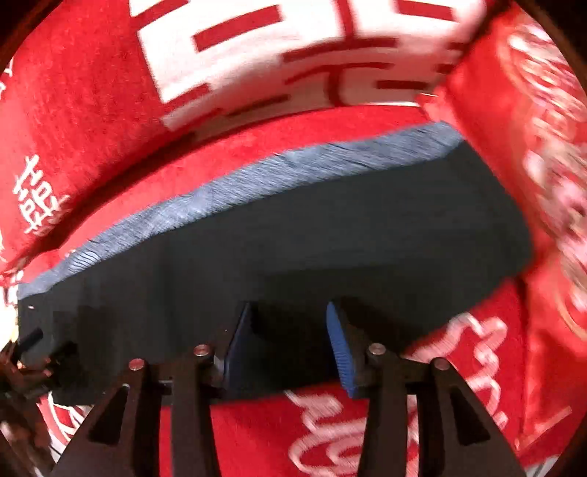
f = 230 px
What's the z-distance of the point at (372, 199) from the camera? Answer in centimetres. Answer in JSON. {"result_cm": 14.2}
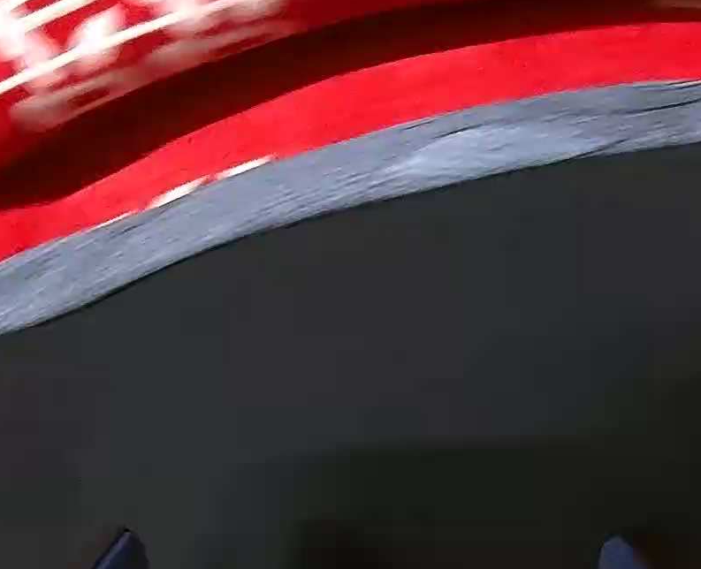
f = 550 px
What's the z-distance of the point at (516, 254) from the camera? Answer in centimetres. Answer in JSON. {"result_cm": 18.2}
